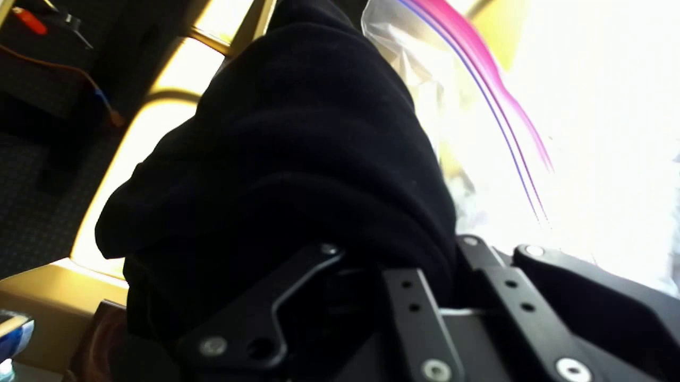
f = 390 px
* **pixel (320, 96) depth from viewpoint:** 0.14 m
* **depth at pixel (121, 61):** 1.21 m
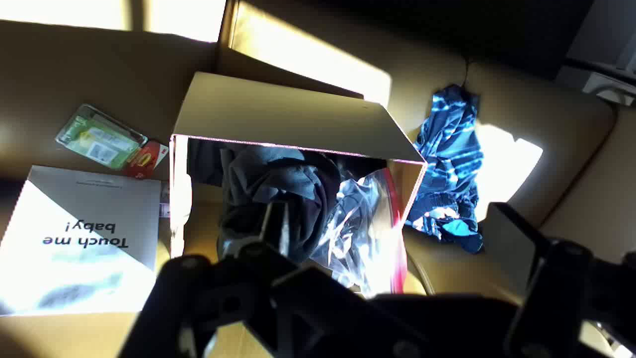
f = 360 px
* **pixel (516, 188) depth from viewpoint:** 1.09 m
* **depth at pixel (378, 262):** 0.67 m
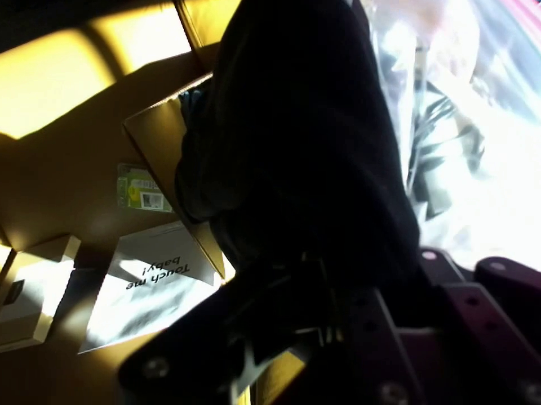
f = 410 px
* **pixel (187, 47) depth from viewpoint:** 0.81 m
* **depth at pixel (75, 190):** 0.89 m
